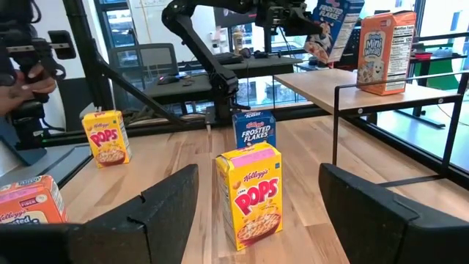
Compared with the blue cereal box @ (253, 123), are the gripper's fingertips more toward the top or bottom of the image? Bottom.
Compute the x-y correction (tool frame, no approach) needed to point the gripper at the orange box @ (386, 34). Right 21.5cm; up 7.0cm.
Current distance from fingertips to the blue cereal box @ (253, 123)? ~32.0cm.
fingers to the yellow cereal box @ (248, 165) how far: ~16.6cm.
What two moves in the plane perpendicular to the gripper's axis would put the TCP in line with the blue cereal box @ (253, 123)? Right 1.4cm; down 7.9cm.
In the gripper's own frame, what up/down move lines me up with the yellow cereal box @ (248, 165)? Down 7.6cm.
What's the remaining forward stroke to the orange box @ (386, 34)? ~29.6cm.
